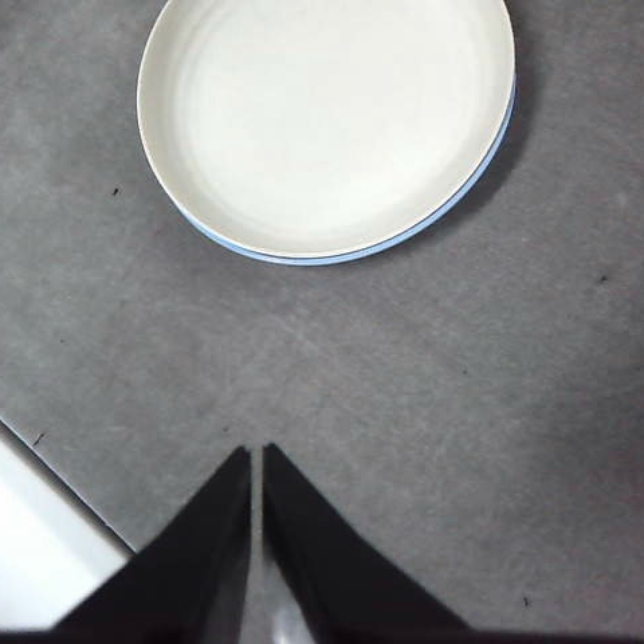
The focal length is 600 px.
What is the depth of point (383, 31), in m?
0.352
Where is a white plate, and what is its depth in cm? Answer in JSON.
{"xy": [315, 128], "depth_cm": 34.9}
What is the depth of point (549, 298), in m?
0.298
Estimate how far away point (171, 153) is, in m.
0.354
